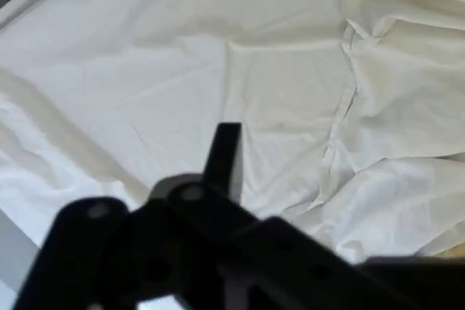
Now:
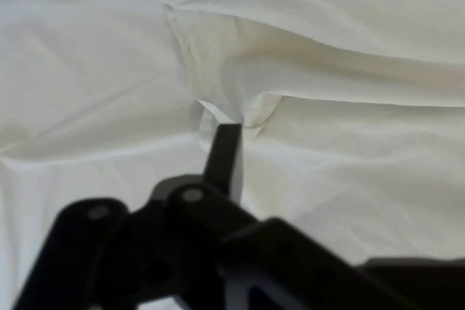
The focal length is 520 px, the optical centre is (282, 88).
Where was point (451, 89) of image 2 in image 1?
out of view
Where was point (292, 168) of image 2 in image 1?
[396, 66]
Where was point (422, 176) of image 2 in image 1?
out of view
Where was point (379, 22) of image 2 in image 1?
out of view
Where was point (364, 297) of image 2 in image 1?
on the gripper
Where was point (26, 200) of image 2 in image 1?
[237, 69]
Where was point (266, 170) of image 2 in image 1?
[380, 66]
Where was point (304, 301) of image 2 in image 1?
on the gripper
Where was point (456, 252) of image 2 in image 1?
out of view
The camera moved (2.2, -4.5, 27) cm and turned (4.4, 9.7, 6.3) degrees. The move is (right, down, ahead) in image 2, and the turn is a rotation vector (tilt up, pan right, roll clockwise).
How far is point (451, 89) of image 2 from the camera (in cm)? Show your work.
In image 1: out of view, so can't triangulate
Estimated depth: about 32.4 cm
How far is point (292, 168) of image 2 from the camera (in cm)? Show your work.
In image 1: (396, 66)
Lens distortion: small
Corrected for the turn = (396, 66) rotated by (-4.4, -9.7, -6.3) degrees = (305, 99)
Parallax in y = 99 - 168 = -69 px
Pixels from centre = 99 - 88 = 11 px
Depth = (focal length * move down - pixels from centre * move ahead) / parallax = (520 * (-4.5) - 11 * 27) / (-69) = (-2340 - 297) / (-69) = -2637 / (-69) = 38.2 cm
